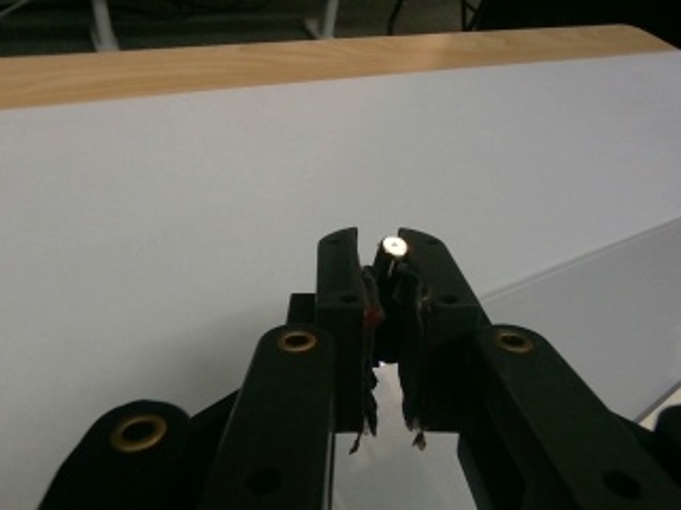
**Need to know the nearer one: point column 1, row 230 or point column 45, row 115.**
point column 1, row 230

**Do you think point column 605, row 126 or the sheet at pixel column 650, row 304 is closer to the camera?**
sheet at pixel column 650, row 304

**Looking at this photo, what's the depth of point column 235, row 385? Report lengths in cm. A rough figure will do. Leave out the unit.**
14

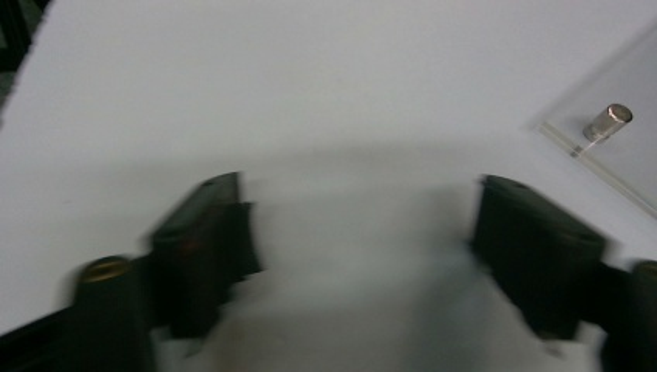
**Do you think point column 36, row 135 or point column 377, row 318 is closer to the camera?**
point column 377, row 318

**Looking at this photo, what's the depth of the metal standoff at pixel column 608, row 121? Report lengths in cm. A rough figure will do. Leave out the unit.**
13

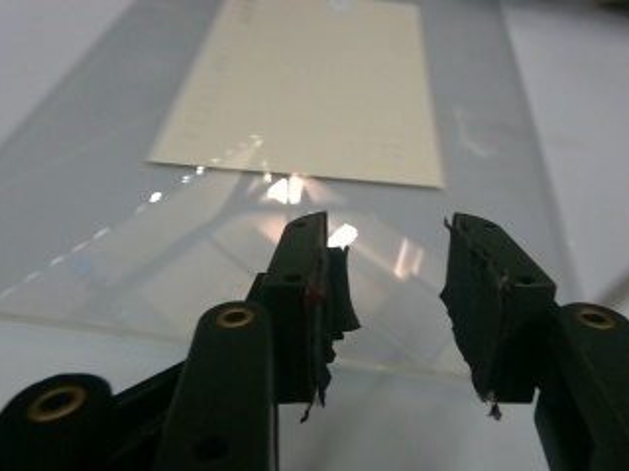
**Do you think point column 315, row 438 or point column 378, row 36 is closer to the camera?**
point column 315, row 438

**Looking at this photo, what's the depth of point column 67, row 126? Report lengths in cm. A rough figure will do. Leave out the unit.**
21

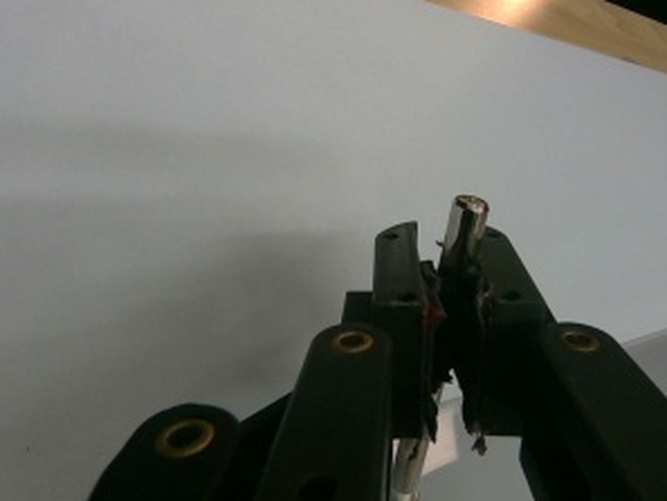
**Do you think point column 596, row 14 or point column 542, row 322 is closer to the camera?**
point column 542, row 322

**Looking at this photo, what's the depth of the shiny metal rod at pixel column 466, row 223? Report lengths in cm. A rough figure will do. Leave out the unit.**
9

